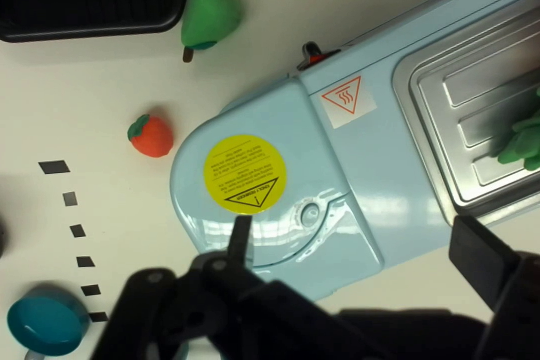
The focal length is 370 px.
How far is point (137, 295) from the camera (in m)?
0.101
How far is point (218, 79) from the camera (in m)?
0.462
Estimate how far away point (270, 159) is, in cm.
27.9
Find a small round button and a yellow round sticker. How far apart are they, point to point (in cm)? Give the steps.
Small round button: at (310, 214), depth ≈ 29.2 cm
Yellow round sticker: at (244, 172), depth ≈ 28.3 cm
Offset across the image ≈ 6.2 cm
Depth offset = 29.2 − 28.3 = 0.9 cm
Straight-line distance = √(offset across the image² + depth offset²) = √(6.2² + 0.9²) = 6.3 cm
